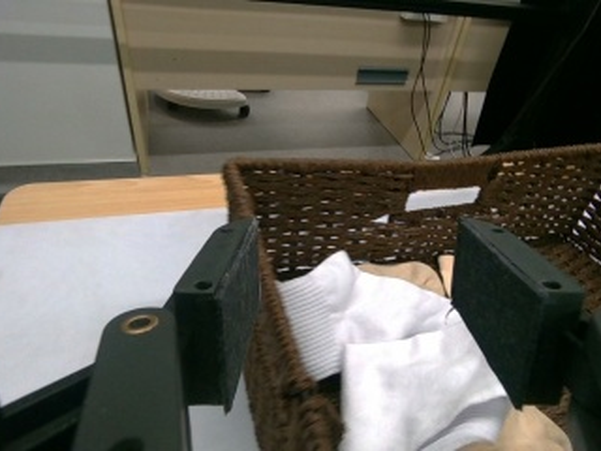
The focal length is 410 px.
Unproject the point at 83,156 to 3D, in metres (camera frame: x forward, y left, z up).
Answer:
(1.425, 0.747, 0.237)

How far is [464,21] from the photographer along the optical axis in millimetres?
1482

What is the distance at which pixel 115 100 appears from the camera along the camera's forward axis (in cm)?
133.2

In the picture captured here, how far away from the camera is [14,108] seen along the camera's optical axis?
1.267 metres

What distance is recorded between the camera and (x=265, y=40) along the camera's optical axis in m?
1.365

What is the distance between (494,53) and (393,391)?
5.613ft

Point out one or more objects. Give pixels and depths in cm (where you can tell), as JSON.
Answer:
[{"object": "beige cloth", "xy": [404, 273]}, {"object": "basket", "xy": [517, 177], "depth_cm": 36.4}, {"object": "white cloth", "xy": [395, 346], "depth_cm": 28.2}]

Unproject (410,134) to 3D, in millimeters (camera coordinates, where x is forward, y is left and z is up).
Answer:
(1824, -497, 411)

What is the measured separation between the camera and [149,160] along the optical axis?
5.283 ft

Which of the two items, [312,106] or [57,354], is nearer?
[57,354]

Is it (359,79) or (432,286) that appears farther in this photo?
(359,79)

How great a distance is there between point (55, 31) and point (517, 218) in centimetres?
131.0

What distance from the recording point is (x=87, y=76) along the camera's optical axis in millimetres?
1264

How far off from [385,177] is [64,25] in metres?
1.235

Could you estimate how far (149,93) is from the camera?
2.050m

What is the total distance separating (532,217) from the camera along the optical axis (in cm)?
40.0

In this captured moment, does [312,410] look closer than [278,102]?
Yes

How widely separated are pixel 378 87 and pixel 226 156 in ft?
2.202
